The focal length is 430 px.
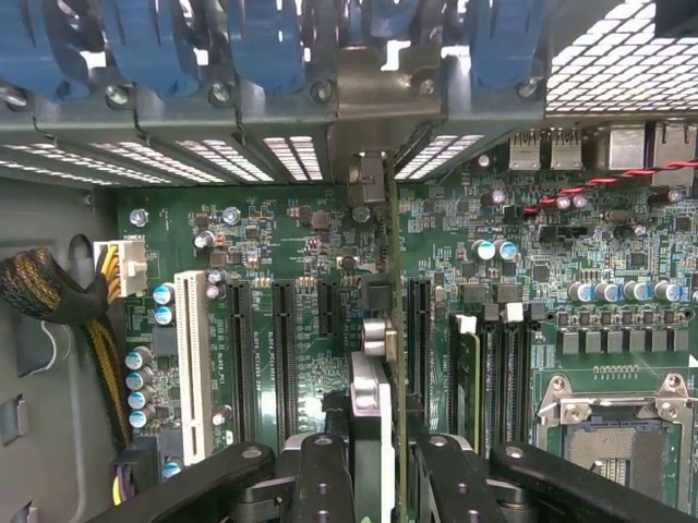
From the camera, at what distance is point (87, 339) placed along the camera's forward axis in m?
0.180

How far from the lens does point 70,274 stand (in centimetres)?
17.3

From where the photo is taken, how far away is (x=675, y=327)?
201 mm

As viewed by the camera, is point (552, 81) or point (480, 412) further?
point (480, 412)

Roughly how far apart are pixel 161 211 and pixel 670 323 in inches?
9.56

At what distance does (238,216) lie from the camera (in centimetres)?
19.5

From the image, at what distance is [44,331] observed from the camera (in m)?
0.150

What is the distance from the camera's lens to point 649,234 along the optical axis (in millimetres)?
199

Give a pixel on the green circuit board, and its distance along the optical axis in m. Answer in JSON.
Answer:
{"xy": [284, 241], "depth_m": 0.196}

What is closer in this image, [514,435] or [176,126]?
[176,126]

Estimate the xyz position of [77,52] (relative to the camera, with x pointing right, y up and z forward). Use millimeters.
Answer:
(-49, 39, 77)

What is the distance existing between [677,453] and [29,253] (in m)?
0.286

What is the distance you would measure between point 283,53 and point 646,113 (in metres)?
0.150

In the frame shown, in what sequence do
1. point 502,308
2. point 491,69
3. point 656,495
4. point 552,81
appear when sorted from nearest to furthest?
point 491,69 → point 552,81 → point 502,308 → point 656,495

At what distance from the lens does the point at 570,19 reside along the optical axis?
8.7 centimetres

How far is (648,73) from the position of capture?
12.0 cm

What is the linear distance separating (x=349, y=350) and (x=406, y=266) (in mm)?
47

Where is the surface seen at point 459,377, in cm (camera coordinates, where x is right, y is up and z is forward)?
(5.1, -5.1, 19.6)
